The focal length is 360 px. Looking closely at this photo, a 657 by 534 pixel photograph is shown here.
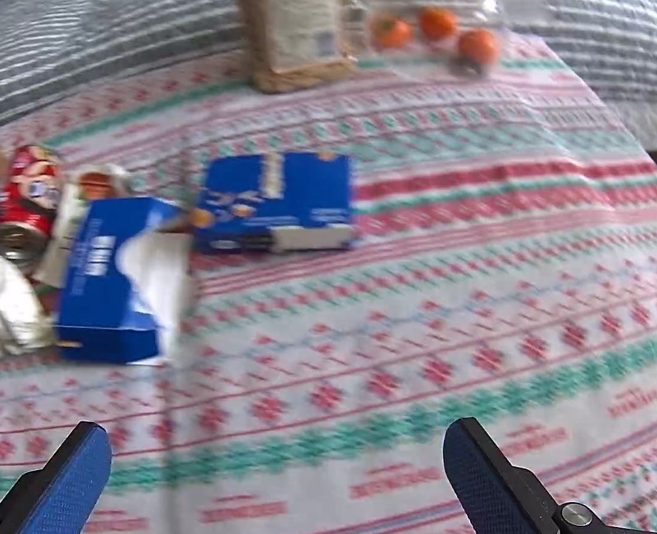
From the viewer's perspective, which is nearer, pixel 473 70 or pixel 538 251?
pixel 538 251

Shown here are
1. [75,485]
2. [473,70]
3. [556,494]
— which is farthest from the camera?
[473,70]

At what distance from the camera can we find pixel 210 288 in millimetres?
245

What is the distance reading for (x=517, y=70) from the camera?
0.37 m

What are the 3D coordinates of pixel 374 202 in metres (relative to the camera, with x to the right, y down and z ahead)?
(0.031, -0.044, 0.277)

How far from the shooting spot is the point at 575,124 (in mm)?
323

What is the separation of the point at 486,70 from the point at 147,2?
1.303ft

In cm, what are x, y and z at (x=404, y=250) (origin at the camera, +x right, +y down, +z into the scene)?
(4.8, -1.0, 25.5)

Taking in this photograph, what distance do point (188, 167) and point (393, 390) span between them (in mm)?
223

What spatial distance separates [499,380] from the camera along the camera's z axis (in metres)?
0.21

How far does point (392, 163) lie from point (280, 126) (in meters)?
0.10

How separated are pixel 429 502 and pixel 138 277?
0.680 feet

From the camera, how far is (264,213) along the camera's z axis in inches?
9.67

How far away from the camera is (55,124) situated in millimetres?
345

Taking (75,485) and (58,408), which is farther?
(58,408)

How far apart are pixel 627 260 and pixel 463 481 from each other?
0.24 metres

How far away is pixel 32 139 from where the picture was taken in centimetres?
33.3

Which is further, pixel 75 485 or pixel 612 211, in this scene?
pixel 612 211

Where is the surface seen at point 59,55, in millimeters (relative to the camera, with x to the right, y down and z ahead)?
(-309, -260, 368)

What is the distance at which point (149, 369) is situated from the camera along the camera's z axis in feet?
0.72

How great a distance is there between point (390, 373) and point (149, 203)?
0.609 ft

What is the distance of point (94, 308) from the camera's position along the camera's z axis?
21.3 centimetres

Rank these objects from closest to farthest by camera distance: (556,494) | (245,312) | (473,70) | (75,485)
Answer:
(75,485)
(556,494)
(245,312)
(473,70)
